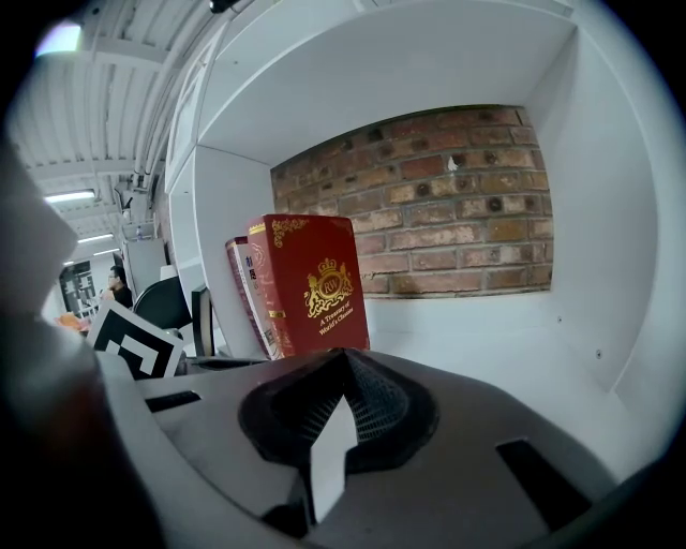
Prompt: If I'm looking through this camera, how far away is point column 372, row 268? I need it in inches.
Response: Point column 372, row 268 sits about 17.9 inches away.

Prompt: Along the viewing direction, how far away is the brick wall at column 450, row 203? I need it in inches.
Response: Estimated at 13.1 inches.

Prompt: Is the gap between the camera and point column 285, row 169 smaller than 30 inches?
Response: yes

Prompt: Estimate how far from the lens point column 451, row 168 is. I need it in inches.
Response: Roughly 12.2 inches.

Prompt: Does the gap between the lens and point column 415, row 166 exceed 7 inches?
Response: yes

